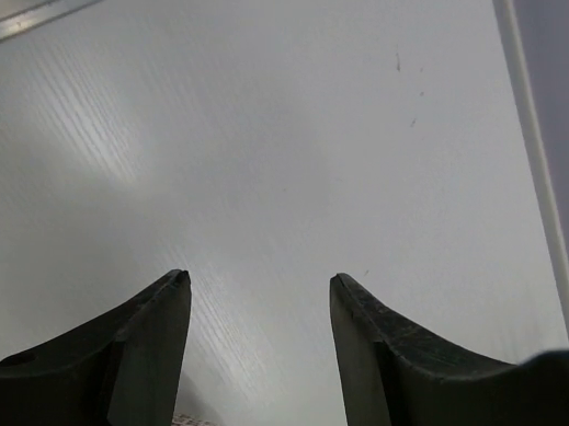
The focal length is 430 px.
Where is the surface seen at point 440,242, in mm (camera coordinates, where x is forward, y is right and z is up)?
(427, 155, -30)

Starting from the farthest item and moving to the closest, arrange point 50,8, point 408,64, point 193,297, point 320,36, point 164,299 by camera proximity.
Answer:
1. point 408,64
2. point 320,36
3. point 193,297
4. point 50,8
5. point 164,299

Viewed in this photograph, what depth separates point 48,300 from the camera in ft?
0.882

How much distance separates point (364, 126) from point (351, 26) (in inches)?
3.13

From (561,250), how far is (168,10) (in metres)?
0.511

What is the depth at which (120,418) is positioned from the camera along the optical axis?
0.082 metres

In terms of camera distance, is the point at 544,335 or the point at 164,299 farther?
the point at 544,335

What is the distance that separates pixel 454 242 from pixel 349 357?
0.360m

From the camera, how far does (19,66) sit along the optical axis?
0.817 ft

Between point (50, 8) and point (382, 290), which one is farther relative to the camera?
point (382, 290)

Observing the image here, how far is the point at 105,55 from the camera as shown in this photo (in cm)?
27.0

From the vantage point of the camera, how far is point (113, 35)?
0.271 meters

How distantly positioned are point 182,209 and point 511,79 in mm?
362

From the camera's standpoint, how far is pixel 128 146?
282 millimetres

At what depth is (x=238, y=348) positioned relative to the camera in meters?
0.337

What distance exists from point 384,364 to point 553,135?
499 millimetres

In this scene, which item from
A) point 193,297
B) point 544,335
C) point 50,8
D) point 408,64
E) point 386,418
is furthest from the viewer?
point 544,335

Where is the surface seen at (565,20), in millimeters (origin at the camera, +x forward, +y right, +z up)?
(420, 268, 184)

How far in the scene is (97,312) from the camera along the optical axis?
284mm

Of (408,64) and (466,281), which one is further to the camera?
(466,281)

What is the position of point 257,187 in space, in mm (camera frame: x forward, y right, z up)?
(328, -21, 19)

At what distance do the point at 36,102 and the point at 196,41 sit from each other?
0.359 feet

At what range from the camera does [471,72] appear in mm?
419
